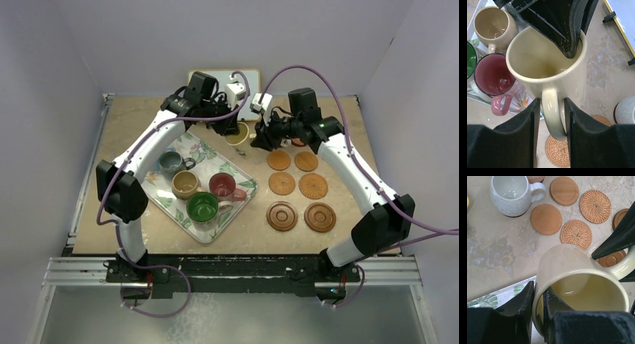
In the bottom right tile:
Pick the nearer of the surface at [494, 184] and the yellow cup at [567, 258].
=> the yellow cup at [567, 258]
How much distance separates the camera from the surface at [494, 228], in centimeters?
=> 35.8 centimeters
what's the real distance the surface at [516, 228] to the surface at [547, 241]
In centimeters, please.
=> 9.2 centimeters
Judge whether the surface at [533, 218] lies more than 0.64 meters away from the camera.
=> no
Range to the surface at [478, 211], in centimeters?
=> 35.2 centimeters
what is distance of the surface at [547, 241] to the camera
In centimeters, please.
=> 38.7 centimeters
